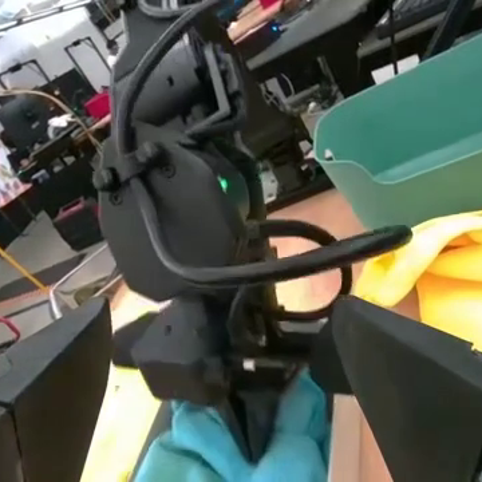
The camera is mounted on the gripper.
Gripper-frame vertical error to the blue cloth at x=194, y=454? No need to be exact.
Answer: down: 0.19 m
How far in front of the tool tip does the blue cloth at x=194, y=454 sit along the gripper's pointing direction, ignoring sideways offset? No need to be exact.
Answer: 0.14 m
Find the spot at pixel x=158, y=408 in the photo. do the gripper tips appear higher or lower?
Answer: higher
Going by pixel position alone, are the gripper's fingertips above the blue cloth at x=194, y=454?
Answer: yes
